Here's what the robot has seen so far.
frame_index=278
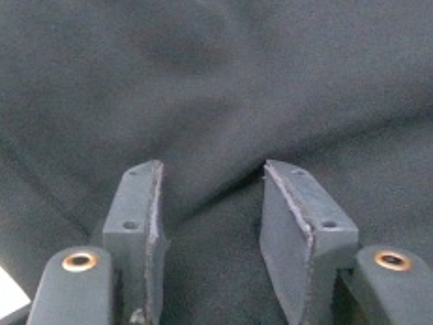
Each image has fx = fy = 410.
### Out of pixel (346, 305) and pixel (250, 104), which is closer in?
Pixel (346, 305).

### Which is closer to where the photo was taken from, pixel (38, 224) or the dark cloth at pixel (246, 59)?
Pixel (38, 224).

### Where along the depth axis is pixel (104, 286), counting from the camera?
2.5 in.

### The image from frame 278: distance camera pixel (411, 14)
6.9 in.

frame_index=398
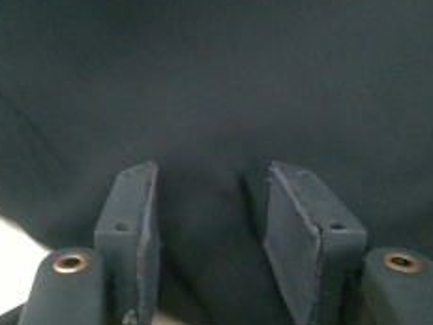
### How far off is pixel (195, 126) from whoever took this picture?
6.4 in.

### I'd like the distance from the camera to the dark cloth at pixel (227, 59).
6.9 in.

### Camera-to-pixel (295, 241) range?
3.6 in.

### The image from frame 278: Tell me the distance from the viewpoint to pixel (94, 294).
2.5 in.

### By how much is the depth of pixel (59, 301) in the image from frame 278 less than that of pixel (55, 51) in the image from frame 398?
4.1 in.

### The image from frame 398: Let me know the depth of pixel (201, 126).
6.4 in.

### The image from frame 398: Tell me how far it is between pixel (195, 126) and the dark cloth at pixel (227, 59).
1.4 in.

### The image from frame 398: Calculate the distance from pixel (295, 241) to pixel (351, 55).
4.7 in.

